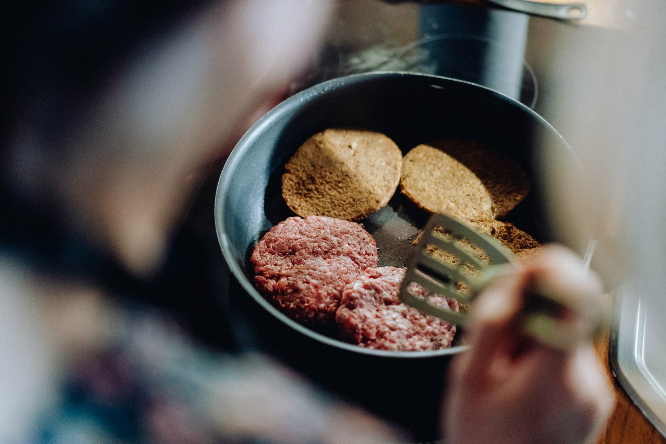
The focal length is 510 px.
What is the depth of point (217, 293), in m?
0.40
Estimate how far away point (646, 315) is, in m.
0.36
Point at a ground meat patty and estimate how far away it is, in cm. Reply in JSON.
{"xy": [310, 265], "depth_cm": 37.7}
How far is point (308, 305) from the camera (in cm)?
35.6
